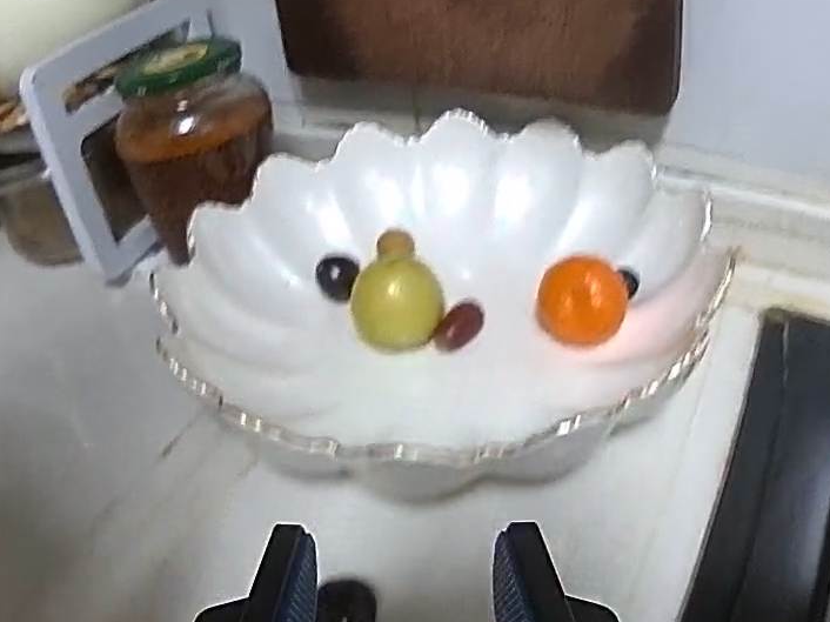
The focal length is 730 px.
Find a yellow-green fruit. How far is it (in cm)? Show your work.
Position in the image: (396, 301)
Edges: (349, 303), (443, 303)
Apparent span = 443 - 349 = 94 px
Physical span ≈ 4.7 cm
Depth = focal length × physical span / apparent span = 730 × 4.7 / 94 = 36.5 cm
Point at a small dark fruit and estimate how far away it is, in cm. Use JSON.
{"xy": [337, 275], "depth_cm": 40.9}
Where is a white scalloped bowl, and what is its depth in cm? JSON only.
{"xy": [253, 339], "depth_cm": 38.5}
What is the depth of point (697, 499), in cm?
29.2
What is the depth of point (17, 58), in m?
0.428
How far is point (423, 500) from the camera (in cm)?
31.4
